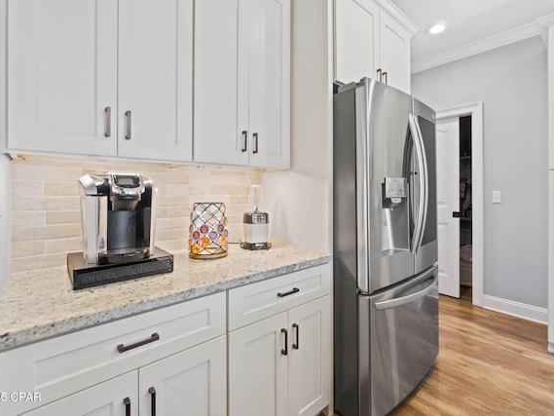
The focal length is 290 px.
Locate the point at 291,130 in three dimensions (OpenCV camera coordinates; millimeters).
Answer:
(90, -479, 1785)

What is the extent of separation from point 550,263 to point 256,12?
2.72m

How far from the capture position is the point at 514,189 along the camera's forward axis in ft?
9.32

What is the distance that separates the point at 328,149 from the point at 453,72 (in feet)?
8.74

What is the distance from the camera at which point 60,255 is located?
132cm

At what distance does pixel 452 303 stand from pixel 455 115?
2109 mm

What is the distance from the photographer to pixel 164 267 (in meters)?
1.20

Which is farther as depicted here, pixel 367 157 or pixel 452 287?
pixel 452 287

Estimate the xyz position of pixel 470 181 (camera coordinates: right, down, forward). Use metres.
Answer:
(2.56, -0.35, 3.79)

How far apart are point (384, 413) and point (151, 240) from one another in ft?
4.86

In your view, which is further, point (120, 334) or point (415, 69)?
point (415, 69)

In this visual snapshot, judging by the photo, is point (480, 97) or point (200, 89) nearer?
point (200, 89)

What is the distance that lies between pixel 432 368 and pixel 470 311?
4.38 ft

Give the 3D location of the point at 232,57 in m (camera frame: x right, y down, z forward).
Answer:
(-0.23, -0.76, 1.49)

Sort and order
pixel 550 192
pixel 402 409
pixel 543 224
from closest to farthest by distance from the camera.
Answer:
1. pixel 402 409
2. pixel 550 192
3. pixel 543 224

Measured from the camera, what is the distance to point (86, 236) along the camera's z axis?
107 cm

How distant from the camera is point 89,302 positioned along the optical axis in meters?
0.89

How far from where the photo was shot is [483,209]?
3049 mm

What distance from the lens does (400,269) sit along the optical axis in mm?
1605

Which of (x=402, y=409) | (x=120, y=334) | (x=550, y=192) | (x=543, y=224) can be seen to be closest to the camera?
(x=120, y=334)

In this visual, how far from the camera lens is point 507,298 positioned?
291 cm

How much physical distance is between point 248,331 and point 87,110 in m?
1.06

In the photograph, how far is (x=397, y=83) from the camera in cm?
212
